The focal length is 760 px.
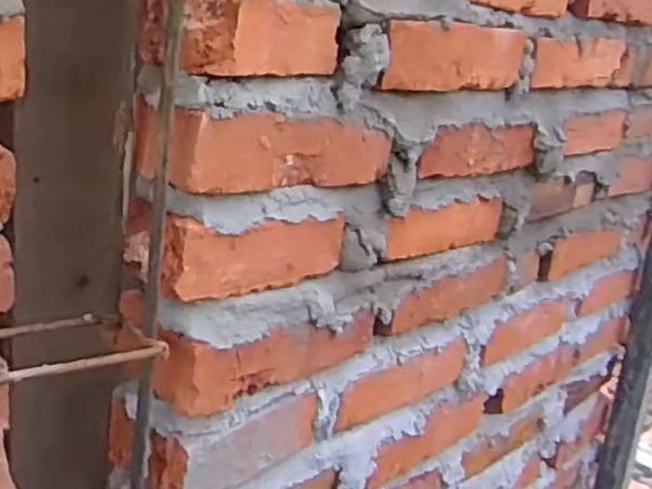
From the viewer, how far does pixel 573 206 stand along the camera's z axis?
2.408 feet

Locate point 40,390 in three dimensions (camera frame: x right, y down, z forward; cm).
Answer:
(-19.2, 9.6, 52.3)

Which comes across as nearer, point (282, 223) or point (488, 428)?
point (282, 223)

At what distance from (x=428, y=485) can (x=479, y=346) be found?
0.125 metres

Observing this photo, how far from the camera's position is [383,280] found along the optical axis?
0.530m

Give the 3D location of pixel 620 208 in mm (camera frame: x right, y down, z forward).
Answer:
(315, -41, 819)

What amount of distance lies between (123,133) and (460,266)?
29.8 centimetres

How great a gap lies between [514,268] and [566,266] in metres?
0.115

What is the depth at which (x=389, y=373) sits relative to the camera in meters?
0.580

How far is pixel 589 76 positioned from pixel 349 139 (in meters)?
0.311

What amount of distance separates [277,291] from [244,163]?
0.299ft

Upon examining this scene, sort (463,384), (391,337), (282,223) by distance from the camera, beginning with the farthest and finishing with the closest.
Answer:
(463,384) > (391,337) > (282,223)

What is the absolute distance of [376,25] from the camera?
43.4 cm

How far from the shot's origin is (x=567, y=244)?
0.741 metres

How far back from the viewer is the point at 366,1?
42.9 centimetres

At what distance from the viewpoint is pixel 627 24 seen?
0.704m

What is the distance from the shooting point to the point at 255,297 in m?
0.439

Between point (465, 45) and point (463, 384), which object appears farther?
point (463, 384)

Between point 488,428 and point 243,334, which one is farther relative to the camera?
point 488,428

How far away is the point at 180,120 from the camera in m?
0.371

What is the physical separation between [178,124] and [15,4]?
0.098 m

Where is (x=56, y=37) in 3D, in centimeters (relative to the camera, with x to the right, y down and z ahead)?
(-17.1, -13.2, 47.5)

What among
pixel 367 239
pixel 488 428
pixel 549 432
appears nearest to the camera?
pixel 367 239
